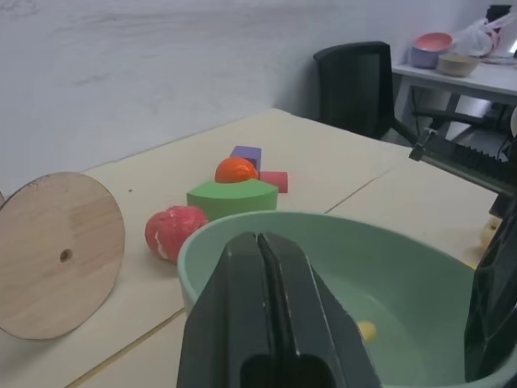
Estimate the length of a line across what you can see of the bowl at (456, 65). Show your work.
True size: about 11.0 cm
Opposite edges: (438, 63), (475, 68)
Size in the image = sqrt((475 - 438)^2 + (68 - 63)^2) = 37 px
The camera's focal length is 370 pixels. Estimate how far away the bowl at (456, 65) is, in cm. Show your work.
Depth = focal length * true size / size in the image = 370 * 11.0 / 37 = 110.0 cm
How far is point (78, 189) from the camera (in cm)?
30.7
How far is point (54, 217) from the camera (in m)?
0.291
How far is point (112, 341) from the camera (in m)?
0.324
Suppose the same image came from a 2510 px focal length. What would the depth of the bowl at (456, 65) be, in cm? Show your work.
Depth = focal length * true size / size in the image = 2510 * 11.0 / 37 = 746.2 cm
